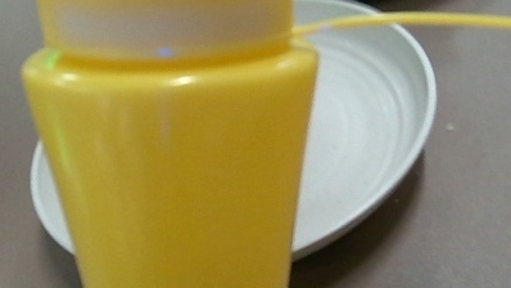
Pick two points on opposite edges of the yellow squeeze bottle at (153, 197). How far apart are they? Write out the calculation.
Physical size ≈ 3.7 cm
Opposite edges: (58, 186), (294, 215)
Size in pixels = √((294 − 58)² + (215 − 186)²) = 238 px
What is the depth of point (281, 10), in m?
0.068
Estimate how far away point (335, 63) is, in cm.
28.3
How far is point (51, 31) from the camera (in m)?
0.067
